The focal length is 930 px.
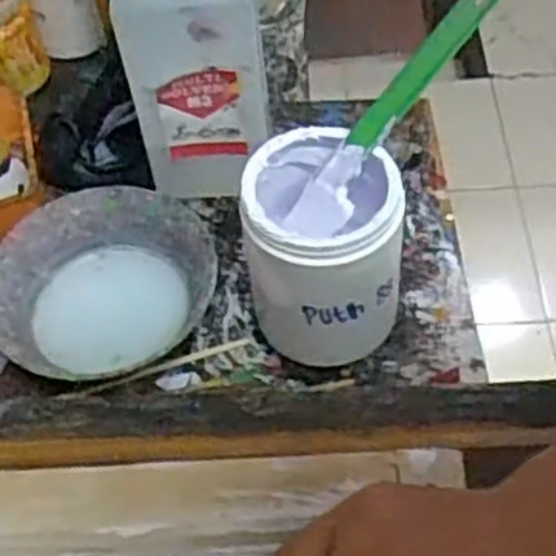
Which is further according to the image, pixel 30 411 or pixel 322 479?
pixel 30 411

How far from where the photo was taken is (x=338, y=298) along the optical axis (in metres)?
0.583

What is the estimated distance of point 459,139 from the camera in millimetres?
1801

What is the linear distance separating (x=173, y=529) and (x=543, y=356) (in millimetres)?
1272

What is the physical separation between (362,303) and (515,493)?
11.07 inches

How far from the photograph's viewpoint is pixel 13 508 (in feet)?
1.334

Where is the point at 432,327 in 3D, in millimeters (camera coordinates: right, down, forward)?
(110, 35, 663)

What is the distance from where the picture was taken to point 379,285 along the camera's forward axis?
594mm

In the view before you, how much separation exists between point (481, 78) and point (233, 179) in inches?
52.46

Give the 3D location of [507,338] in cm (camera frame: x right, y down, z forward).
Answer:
(38.9, 10.2, 157.0)

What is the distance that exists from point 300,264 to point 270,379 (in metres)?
0.126

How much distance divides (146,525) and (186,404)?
8.4 centimetres

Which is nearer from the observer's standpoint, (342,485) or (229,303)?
(342,485)

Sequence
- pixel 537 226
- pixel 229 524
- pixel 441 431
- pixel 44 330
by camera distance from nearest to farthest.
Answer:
pixel 229 524, pixel 441 431, pixel 44 330, pixel 537 226

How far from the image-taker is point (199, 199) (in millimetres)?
744

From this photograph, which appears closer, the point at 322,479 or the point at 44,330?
the point at 322,479

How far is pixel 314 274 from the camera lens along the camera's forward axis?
0.559m

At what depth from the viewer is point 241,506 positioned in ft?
1.323

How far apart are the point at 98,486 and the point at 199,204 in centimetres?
36.6

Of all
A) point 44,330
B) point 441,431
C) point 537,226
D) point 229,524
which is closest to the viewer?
point 229,524

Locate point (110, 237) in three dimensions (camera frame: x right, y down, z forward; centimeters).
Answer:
(-12.4, -3.0, 69.2)

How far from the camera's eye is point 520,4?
1963 millimetres

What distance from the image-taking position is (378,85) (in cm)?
235.8
